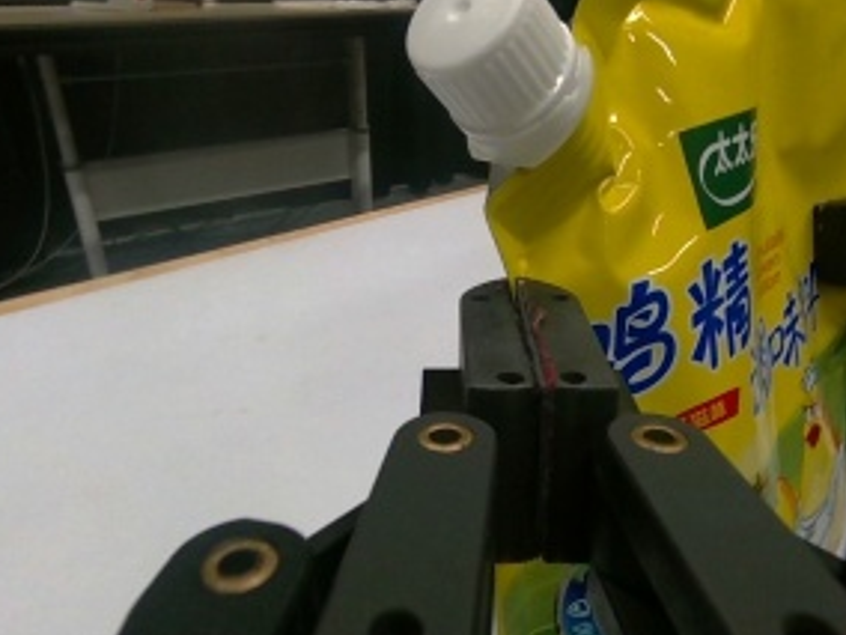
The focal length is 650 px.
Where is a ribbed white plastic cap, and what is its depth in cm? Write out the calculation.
Pixel: (498, 61)
Endpoints: (444, 105), (559, 20)
Apparent size = √((559 − 444)² + (105 − 20)²) = 143 px
Physical size ≈ 2.1 cm
Distance = focal length × physical size / apparent size = 650 × 2.1 / 143 = 9.5 cm
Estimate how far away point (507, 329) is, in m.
0.10
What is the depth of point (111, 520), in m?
0.28
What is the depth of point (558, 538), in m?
0.08
